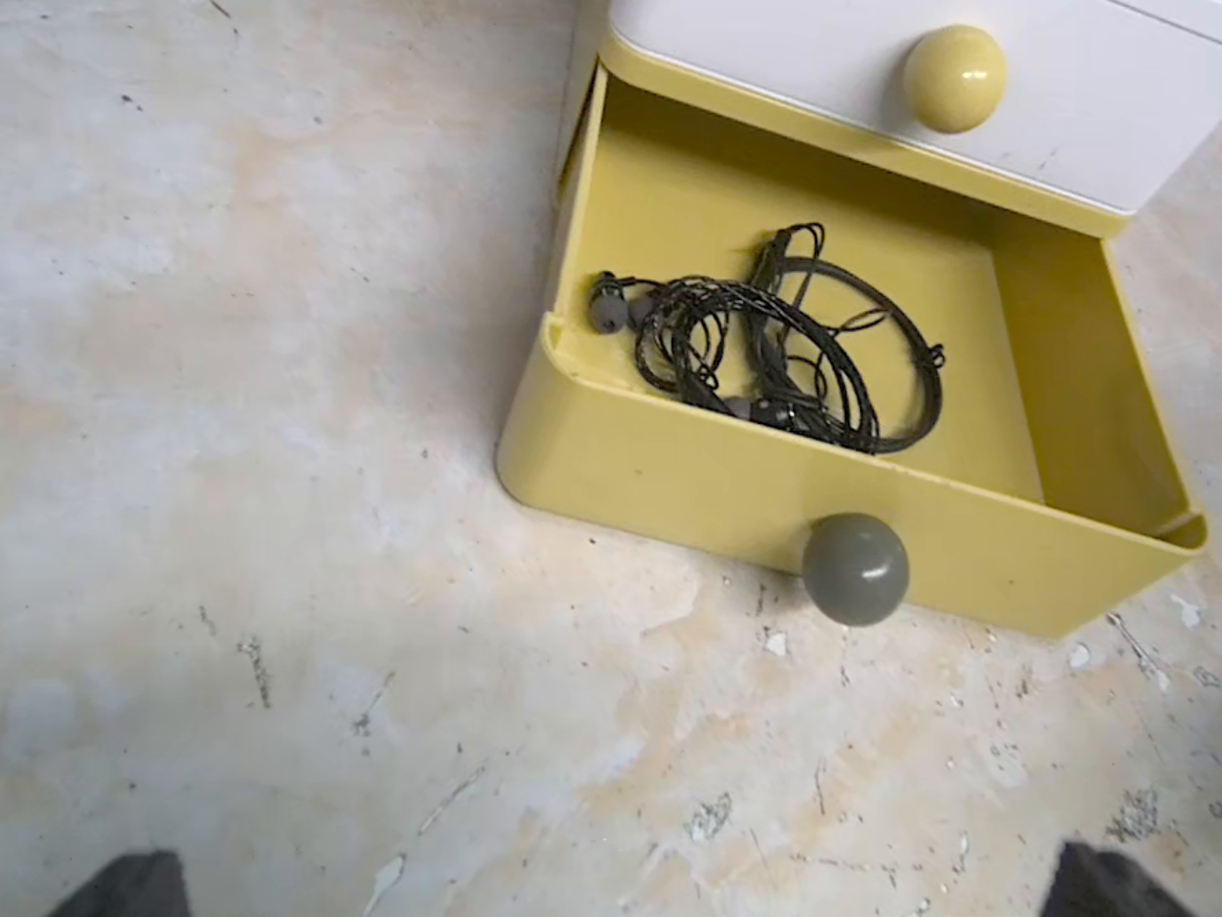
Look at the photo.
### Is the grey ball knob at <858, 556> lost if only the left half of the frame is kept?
Yes.

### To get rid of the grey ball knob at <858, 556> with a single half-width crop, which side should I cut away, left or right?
Right.

